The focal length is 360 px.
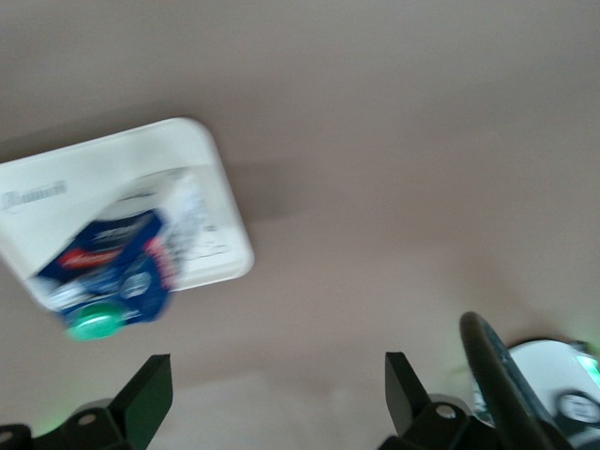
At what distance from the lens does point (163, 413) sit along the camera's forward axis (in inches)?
5.45

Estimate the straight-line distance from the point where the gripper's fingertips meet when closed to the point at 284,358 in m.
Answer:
0.45

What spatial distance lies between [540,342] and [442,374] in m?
0.16

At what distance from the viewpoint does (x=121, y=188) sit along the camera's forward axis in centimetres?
43.1

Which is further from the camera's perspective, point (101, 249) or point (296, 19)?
point (296, 19)

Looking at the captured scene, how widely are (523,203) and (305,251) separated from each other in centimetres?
28.9

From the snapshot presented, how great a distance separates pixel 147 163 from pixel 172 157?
30 millimetres

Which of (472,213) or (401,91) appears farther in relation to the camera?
(472,213)

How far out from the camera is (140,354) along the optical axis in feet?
1.87

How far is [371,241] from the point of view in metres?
0.48

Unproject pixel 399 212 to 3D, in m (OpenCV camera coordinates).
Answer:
(0.125, -0.018, 0.464)

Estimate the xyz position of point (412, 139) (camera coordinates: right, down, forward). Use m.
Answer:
(0.126, -0.101, 0.417)

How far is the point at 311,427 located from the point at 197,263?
418mm

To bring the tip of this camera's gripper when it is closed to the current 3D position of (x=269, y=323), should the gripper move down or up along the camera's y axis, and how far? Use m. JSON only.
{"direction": "down", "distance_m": 0.088}

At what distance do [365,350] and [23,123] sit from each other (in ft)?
1.79

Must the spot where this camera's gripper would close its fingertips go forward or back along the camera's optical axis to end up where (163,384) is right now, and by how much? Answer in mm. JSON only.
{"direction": "back", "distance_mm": 23}

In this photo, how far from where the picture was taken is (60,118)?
0.39 m

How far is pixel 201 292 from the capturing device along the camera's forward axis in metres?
0.52

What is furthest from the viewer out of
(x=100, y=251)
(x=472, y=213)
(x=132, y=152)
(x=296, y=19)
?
(x=472, y=213)

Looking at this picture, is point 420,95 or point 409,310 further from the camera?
point 409,310

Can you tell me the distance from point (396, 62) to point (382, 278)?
0.28 meters

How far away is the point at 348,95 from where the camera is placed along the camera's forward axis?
0.39 metres

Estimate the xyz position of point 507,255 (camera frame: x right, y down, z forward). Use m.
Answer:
(0.286, 0.040, 0.503)

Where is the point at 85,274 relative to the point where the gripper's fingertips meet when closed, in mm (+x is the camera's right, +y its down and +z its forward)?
(-144, -26, 94)

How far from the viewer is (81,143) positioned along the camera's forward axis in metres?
0.40

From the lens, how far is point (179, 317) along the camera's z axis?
0.54 metres

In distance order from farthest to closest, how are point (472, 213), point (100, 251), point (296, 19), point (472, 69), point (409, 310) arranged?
point (409, 310) → point (472, 213) → point (472, 69) → point (296, 19) → point (100, 251)
